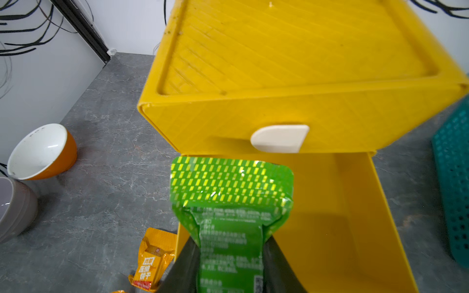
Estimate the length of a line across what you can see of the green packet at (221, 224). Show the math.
True size ~ 5.1 cm
Edge pixels: (182, 224), (280, 226)
Apparent size = sqrt((280 - 182)**2 + (226 - 224)**2) = 98 px
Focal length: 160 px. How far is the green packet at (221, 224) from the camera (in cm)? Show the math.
Distance from the camera = focal length * true size / apparent size = 160 * 5.1 / 98 = 8.3 cm
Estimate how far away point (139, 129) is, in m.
0.389
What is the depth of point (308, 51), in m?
0.109
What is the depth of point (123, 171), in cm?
34.6
